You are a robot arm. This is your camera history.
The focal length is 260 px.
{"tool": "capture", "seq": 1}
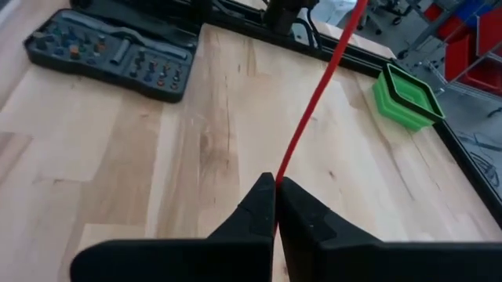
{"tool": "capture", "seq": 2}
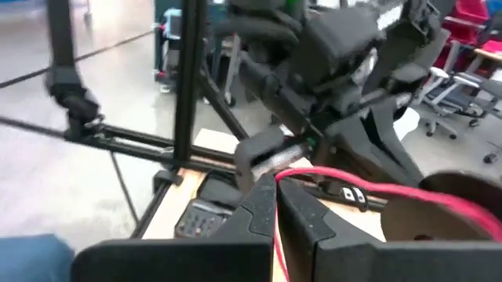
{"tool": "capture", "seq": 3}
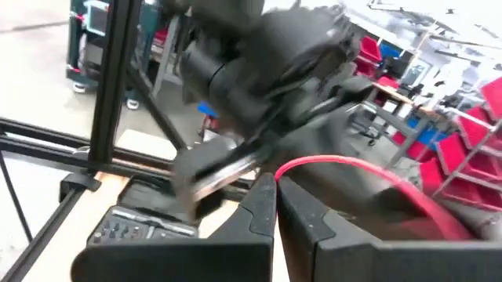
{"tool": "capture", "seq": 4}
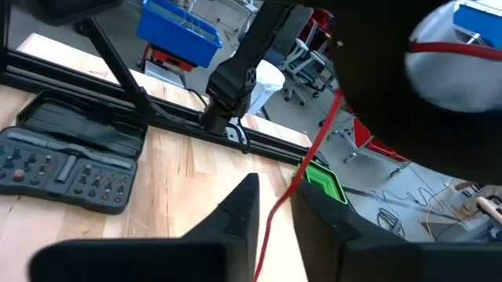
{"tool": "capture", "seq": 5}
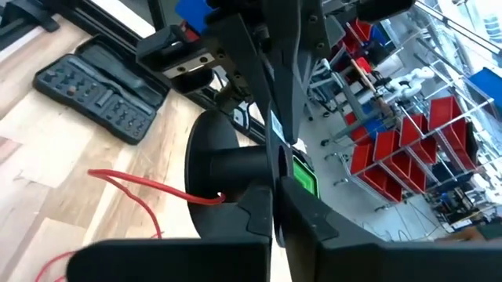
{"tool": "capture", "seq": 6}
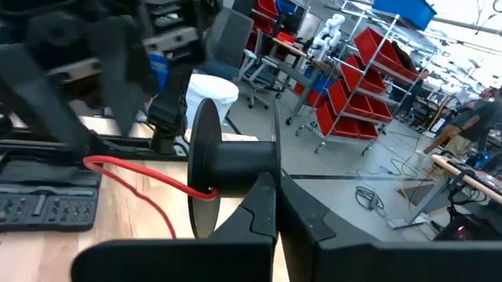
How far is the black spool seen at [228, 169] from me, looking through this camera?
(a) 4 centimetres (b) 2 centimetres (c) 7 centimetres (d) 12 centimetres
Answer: (d)
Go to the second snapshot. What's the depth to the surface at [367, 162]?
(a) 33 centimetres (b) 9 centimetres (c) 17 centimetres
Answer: (c)
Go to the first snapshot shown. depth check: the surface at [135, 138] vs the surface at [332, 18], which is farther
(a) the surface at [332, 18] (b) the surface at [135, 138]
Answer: (a)
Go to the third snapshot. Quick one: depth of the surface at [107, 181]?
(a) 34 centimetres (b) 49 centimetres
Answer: (b)
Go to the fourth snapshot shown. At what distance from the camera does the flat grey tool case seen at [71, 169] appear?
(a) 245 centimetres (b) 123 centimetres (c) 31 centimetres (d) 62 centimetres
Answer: (c)
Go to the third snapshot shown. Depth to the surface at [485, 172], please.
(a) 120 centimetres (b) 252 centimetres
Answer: (b)
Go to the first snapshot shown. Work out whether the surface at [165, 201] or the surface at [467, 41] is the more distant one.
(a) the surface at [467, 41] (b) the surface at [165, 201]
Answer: (a)
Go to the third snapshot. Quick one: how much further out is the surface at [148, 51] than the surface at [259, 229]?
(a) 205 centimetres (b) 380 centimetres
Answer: (a)
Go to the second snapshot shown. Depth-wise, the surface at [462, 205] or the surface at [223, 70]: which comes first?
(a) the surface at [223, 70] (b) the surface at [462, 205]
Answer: (b)
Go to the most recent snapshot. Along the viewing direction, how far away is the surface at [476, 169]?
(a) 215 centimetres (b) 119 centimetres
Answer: (a)
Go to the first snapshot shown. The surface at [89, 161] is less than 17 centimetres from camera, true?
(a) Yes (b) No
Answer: (b)
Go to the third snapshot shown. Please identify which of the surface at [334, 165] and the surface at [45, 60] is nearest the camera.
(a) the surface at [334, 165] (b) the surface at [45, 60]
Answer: (a)
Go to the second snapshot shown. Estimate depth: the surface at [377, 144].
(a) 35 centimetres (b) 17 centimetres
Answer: (b)
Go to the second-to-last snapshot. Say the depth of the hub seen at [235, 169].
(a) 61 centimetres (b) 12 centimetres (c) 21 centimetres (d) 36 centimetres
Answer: (b)
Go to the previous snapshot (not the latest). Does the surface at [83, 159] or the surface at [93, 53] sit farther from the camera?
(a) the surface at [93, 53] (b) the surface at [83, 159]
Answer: (a)
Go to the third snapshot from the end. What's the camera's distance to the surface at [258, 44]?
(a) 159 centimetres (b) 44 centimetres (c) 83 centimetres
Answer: (b)
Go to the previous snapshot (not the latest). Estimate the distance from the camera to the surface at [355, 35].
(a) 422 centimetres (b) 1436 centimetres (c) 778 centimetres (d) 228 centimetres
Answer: (a)
